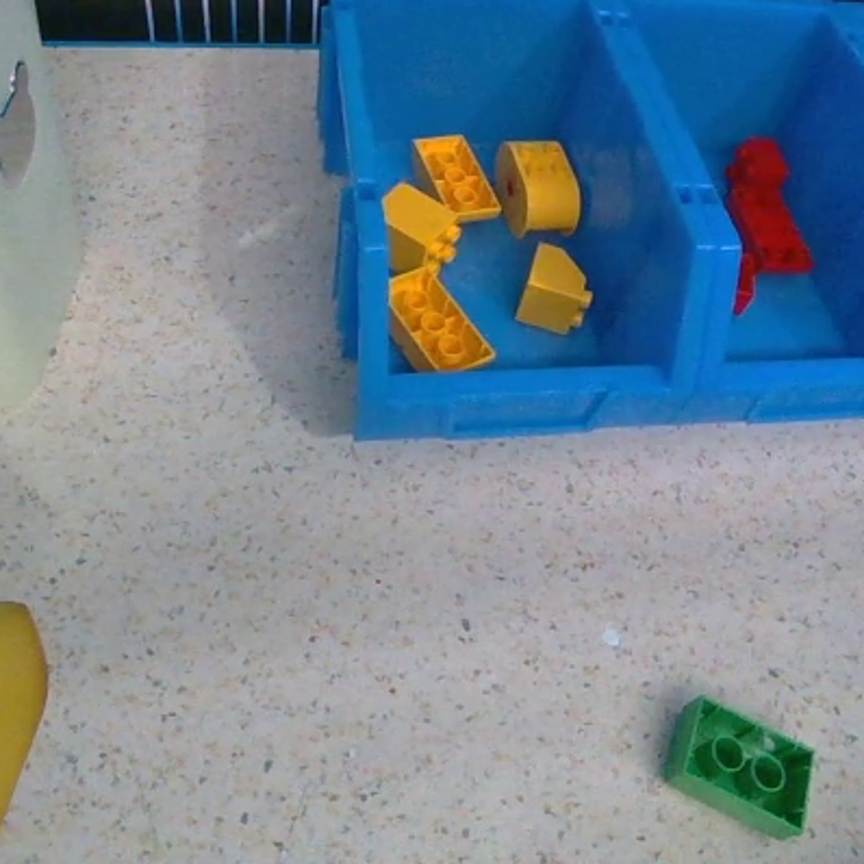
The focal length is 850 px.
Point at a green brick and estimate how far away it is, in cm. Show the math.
Pixel: (741, 767)
Edge pixels: (721, 810), (764, 725)
Apparent size = sqrt((764 - 721)^2 + (810 - 725)^2) = 95 px
True size: about 3.6 cm
Depth = focal length * true size / apparent size = 850 * 3.6 / 95 = 32.2 cm
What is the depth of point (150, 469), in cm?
37.6
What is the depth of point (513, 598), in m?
0.367
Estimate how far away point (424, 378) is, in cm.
36.0
